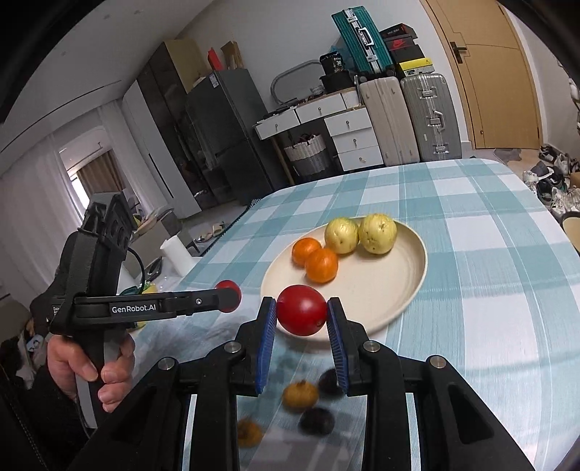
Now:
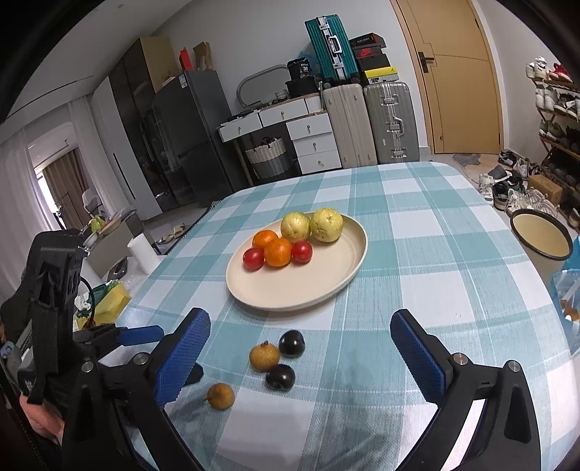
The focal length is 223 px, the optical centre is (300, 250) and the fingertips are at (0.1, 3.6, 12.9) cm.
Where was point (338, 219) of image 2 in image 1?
[391, 227]
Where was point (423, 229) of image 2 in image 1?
[483, 239]
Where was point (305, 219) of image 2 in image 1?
[352, 225]
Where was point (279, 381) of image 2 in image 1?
[315, 426]
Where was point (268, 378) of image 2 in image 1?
[303, 421]
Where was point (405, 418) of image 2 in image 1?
out of view
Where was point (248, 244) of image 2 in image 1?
[287, 253]
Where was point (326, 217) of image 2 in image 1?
[378, 225]
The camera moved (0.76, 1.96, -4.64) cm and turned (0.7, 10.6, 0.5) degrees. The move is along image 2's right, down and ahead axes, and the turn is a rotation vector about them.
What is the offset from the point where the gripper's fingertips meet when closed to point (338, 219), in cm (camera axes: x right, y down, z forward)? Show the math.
Match in image 1: (391, 227)
Lens distortion: small
Corrected for the turn = (391, 227) rotated by (-0.7, -10.6, -0.5) degrees = (346, 230)
Disparity in y = 230 - 219 = 11 px
Pixels from centre = 230 - 250 = -20 px
Depth = (focal length * move down - pixels from centre * move ahead) / disparity = (223 * 1.96 - (-20) * (-4.64)) / 11 = (437.08 - 92.8) / 11 = 344.28 / 11 = 31.3 cm
Right of the camera = (x - centre x) * depth / focal length = (338 - 300) * 31.3 / 223 = 5.3 cm
Down from the camera = (y - centre y) * depth / focal length = (219 - 250) * 31.3 / 223 = -4.4 cm
From the fingertips = (right, down, depth) - fingertips = (5.3, -4.4, 31.3) - (0.1, 3.6, 12.9) = (5.2, -8.0, 18.4) cm
Between the fingers? no
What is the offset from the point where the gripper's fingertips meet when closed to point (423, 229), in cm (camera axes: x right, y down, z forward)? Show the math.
Match in image 1: (483, 239)
Lens distortion: large, but it has little effect on this depth
Corrected for the turn = (483, 239) rotated by (-0.7, -10.6, -0.5) degrees = (422, 242)
Disparity in y = 242 - 229 = 13 px
Pixels from centre = 242 - 250 = -8 px
Depth = (focal length * move down - pixels from centre * move ahead) / disparity = (223 * 1.96 - (-8) * (-4.64)) / 13 = (437.08 - 37.12) / 13 = 399.96 / 13 = 30.8 cm
Right of the camera: about 19.1 cm
Down from the camera: about -3.4 cm
From the fingertips = (right, down, depth) - fingertips = (19.1, -3.4, 30.8) - (0.1, 3.6, 12.9) = (19.0, -7.0, 17.9) cm
Between the fingers? no
